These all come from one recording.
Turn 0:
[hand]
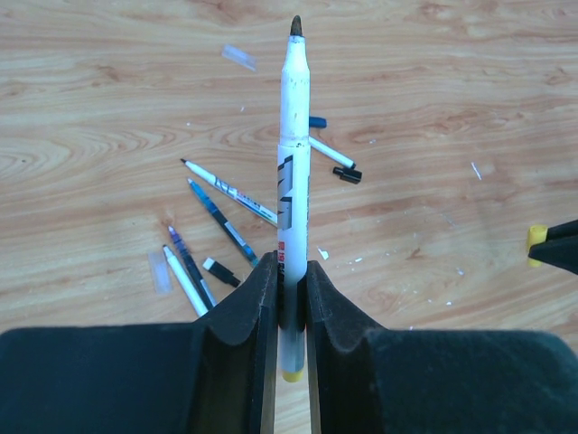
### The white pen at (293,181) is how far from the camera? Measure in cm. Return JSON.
{"answer_cm": 10.6}

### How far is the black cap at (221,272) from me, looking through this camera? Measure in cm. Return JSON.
{"answer_cm": 35.0}

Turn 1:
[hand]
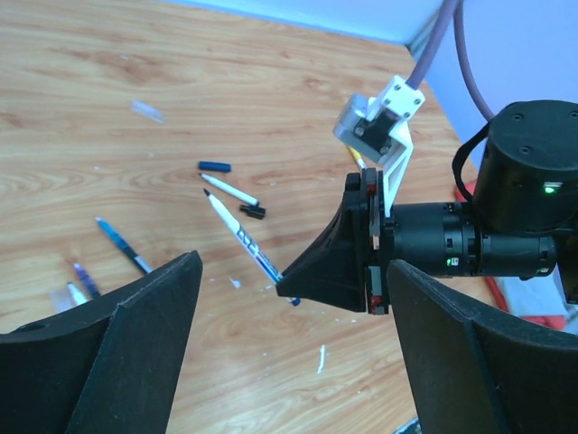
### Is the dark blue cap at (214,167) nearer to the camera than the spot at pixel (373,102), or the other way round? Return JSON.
{"answer": "spot at pixel (373,102)"}

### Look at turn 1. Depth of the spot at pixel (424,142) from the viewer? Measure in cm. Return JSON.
{"answer_cm": 73.4}

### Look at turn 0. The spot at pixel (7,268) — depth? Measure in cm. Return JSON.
{"answer_cm": 31.3}

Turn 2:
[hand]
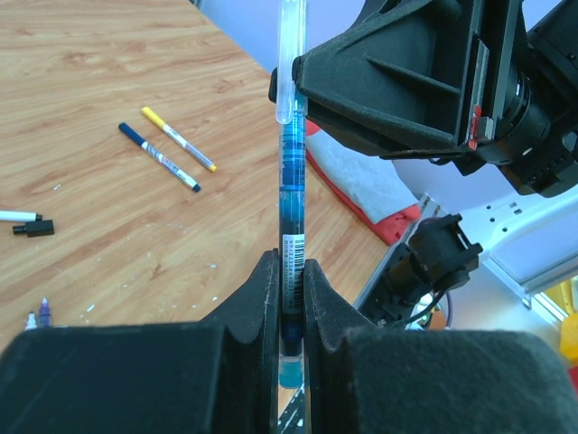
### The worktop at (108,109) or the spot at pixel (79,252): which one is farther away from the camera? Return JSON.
{"answer": "worktop at (108,109)"}

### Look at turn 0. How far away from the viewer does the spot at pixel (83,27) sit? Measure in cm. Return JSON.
{"answer_cm": 38.1}

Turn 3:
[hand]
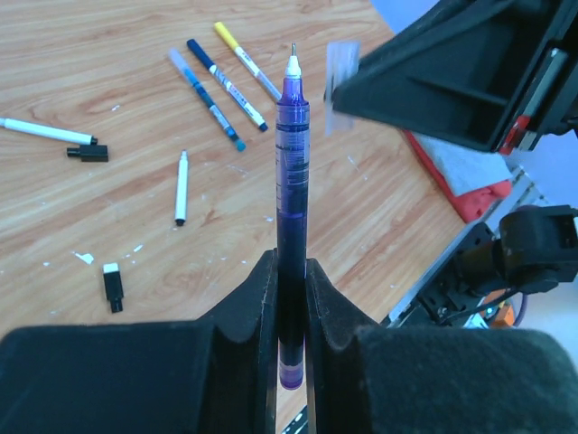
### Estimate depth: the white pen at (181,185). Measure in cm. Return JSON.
{"answer_cm": 35.4}

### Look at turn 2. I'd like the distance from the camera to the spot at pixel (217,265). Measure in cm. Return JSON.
{"answer_cm": 43.3}

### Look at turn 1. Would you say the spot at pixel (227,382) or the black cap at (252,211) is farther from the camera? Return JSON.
{"answer": "black cap at (252,211)"}

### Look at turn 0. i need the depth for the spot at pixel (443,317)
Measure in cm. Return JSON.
{"answer_cm": 41.4}

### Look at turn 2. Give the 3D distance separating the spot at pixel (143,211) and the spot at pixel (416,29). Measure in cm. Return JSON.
{"answer_cm": 37.2}

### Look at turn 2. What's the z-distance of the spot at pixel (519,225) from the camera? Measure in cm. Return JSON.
{"answer_cm": 41.9}

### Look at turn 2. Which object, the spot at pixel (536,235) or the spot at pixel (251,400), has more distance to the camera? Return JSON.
{"answer": "spot at pixel (536,235)"}

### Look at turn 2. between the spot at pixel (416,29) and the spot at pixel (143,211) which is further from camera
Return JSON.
{"answer": "spot at pixel (143,211)"}

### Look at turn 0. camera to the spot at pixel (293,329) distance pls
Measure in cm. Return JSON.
{"answer_cm": 12.5}

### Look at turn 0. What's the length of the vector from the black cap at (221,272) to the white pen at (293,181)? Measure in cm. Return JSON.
{"answer_cm": 26.2}

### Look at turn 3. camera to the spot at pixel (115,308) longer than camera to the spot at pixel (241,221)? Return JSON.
{"answer": false}

